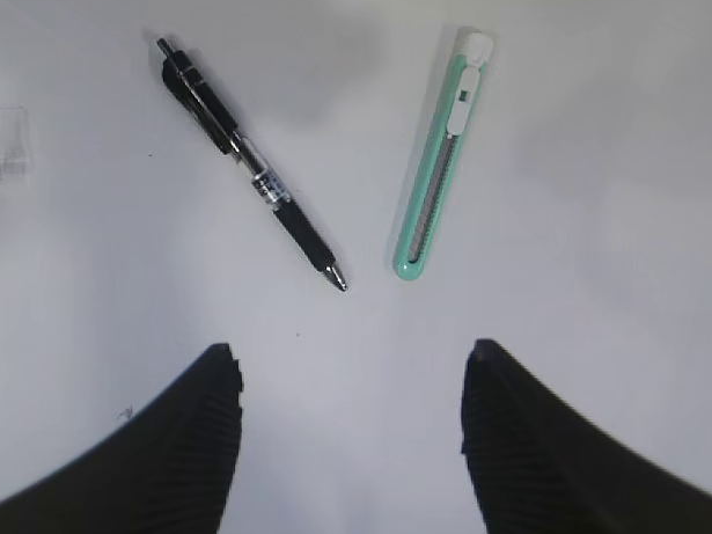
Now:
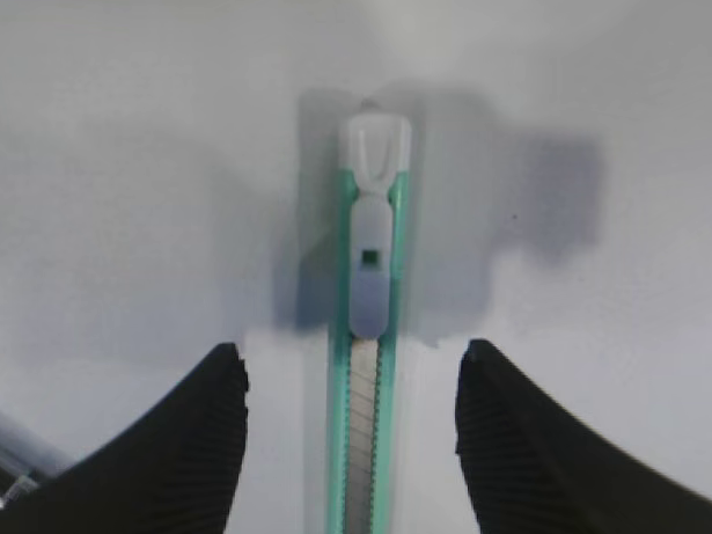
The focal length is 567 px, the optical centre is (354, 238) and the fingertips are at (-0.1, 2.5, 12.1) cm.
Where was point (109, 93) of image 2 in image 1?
out of view
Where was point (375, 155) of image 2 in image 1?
[477, 51]
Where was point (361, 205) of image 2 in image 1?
[466, 71]
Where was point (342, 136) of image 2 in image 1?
[463, 40]
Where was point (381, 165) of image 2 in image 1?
[481, 52]
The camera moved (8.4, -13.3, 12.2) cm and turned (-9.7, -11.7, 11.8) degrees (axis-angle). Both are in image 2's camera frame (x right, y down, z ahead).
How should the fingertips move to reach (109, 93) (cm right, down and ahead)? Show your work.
Match in image 1: out of view, so can't triangulate
Estimated depth ≈ 12.4 cm
Right of the camera = (x - centre x) * depth / focal length = (109 - 354) * 12.4 / 567 = -5.4 cm
Down from the camera = (y - centre y) * depth / focal length = (93 - 238) * 12.4 / 567 = -3.2 cm
From the fingertips = (right, down, depth) - fingertips = (-5.4, -3.2, 12.4) - (-0.1, 2.5, 12.1) = (-5.3, -5.7, 0.3) cm
Would the fingertips close on that exact spot? no
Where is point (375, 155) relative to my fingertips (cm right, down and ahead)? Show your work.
Match in image 1: (477, 51)
Lens distortion: small
Corrected for the turn = (477, 51) rotated by (9.7, 11.7, -11.8) degrees = (562, -117)
Disparity in y = -117 - 155 = -272 px
Pixels from centre = -117 - 238 = -355 px
Depth = (focal length * move down - pixels from centre * move ahead) / disparity = (567 * (-13.3) - (-355) * 12.2) / (-272) = (-7541.1 - (-4331)) / (-272) = -3210.1 / (-272) = 11.8 cm
Right of the camera = (x - centre x) * depth / focal length = (375 - 354) * 11.8 / 567 = 0.4 cm
Down from the camera = (y - centre y) * depth / focal length = (155 - 238) * 11.8 / 567 = -1.7 cm
From the fingertips = (right, down, depth) - fingertips = (0.4, -1.7, 11.8) - (-0.1, 2.5, 12.1) = (0.5, -4.2, -0.3) cm
Would the fingertips close on that exact spot? no
